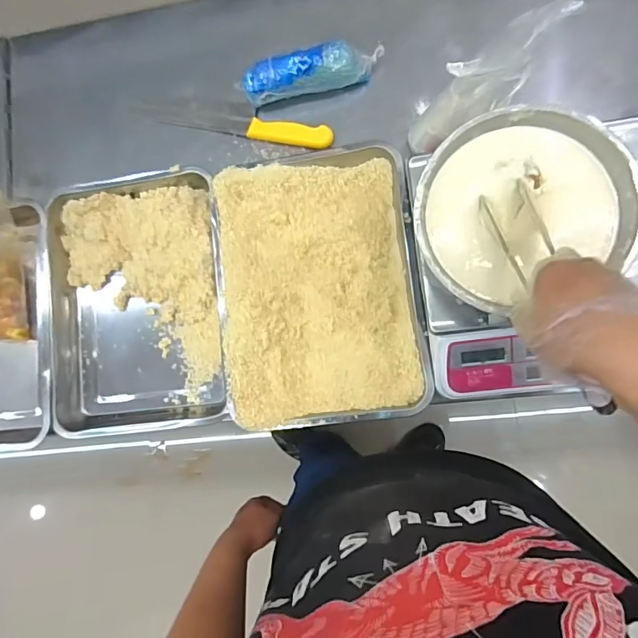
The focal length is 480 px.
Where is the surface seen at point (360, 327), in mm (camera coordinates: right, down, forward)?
(58, 11, 663)

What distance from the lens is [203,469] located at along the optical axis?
5.336 feet

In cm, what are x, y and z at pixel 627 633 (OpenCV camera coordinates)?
(14.1, 14.4, 21.8)

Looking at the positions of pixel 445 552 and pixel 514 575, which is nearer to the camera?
pixel 514 575

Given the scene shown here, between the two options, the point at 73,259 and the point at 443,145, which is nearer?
the point at 443,145

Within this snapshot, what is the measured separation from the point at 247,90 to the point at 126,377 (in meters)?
0.481

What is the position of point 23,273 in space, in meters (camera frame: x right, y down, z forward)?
(-0.488, -0.076, 0.794)

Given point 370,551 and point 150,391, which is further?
point 150,391

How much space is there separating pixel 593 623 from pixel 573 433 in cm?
126.7

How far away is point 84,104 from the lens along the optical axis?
2.496 feet

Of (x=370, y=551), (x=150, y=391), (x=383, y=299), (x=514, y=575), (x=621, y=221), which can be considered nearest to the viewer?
(x=514, y=575)

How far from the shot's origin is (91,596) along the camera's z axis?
76.32 inches

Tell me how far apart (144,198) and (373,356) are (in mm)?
437

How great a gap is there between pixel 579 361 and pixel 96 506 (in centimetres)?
204.7

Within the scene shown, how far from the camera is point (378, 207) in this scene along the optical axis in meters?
0.694

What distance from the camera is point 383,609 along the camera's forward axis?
0.951 feet

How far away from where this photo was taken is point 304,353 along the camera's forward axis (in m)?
0.700

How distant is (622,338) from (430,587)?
0.701ft

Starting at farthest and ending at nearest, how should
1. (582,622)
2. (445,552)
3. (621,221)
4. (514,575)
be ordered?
(621,221)
(445,552)
(514,575)
(582,622)

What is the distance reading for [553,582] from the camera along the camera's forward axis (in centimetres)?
26.2

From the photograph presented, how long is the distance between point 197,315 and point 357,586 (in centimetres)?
49.7

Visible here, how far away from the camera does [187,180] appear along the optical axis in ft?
2.437

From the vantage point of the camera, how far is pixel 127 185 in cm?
75.3
